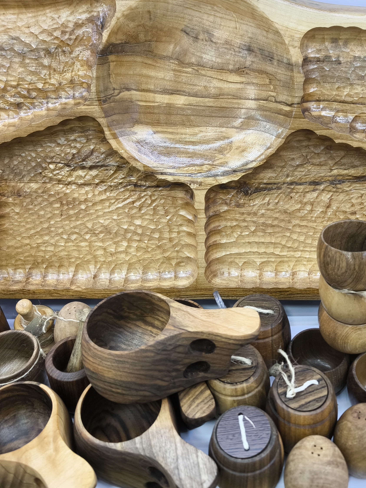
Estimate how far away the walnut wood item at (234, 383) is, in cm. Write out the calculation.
Opposite edges: (247, 344), (247, 405)
Physical size ≈ 5.5 cm
Size in the image = 405 - 344 = 61 px
Focal length ≈ 620 px
Distance from the camera = focal length × physical size / size in the image = 620 × 5.5 / 61 = 55.9 cm
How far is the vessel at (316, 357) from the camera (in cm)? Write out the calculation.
Opposite edges: (292, 338), (346, 379)
Physical size ≈ 6.4 cm
Size in the image = √((346 - 292)² + (379 - 338)²) = 68 px
Distance from the camera = focal length × physical size / size in the image = 620 × 6.4 / 68 = 58.4 cm
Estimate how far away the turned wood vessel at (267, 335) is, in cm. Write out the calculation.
Opposite edges: (244, 296), (275, 363)
Physical size ≈ 7.9 cm
Size in the image = √((275 - 244)² + (363 - 296)²) = 74 px
Distance from the camera = focal length × physical size / size in the image = 620 × 7.9 / 74 = 66.2 cm
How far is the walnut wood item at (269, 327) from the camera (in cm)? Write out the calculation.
Opposite edges: (244, 296), (275, 363)
Physical size ≈ 7.8 cm
Size in the image = √((275 - 244)² + (363 - 296)²) = 74 px
Distance from the camera = focal length × physical size / size in the image = 620 × 7.8 / 74 = 65.4 cm
